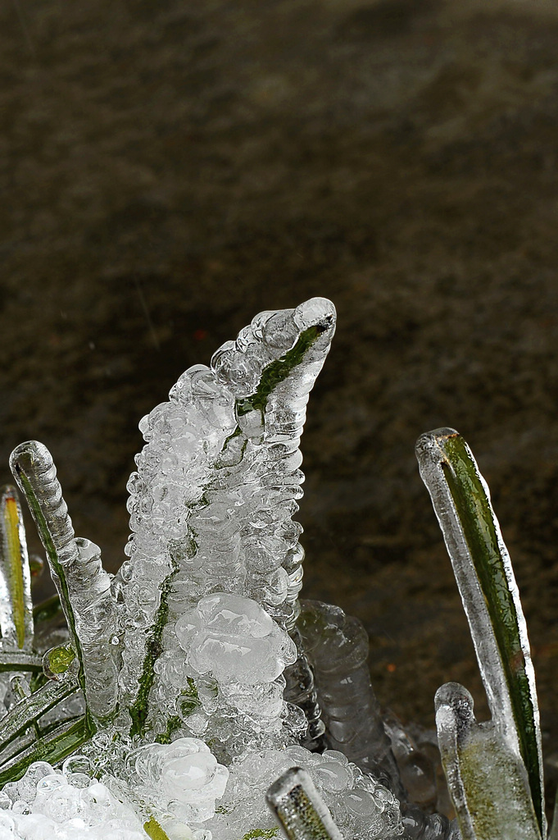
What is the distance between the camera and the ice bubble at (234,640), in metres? about 0.251 m
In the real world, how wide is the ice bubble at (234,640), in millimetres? about 23 mm
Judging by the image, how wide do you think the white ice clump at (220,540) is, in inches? about 1.3 in
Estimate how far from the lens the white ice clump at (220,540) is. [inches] about 10.1 in
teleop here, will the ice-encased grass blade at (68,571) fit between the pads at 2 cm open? yes
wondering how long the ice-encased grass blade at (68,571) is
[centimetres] about 5.3 cm
